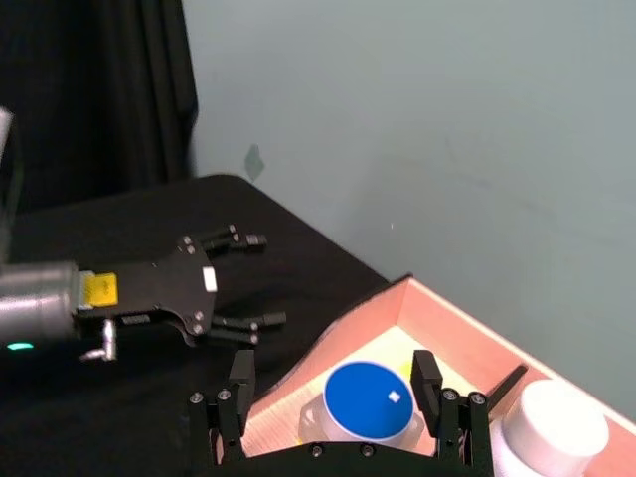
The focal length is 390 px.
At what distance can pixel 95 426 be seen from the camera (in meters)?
0.341

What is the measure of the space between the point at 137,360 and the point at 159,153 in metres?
0.593

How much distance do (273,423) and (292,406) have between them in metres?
0.018

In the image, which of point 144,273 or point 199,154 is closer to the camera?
point 144,273

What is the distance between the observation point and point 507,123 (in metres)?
0.377

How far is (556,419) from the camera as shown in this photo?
0.169 meters

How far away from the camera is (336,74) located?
0.525 m

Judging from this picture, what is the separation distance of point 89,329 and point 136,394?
124mm

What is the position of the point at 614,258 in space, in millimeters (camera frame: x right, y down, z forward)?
(264, 18, 342)

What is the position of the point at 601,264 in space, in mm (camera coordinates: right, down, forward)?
(259, 24, 351)

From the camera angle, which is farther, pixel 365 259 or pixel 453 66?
pixel 365 259

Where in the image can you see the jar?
(368, 400)

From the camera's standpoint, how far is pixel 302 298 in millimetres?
507

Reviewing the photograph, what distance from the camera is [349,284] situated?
543 millimetres

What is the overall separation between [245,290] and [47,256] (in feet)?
0.940

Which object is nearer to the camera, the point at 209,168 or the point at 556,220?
the point at 556,220

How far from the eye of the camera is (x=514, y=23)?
346 millimetres

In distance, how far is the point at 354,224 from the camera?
1.934 feet
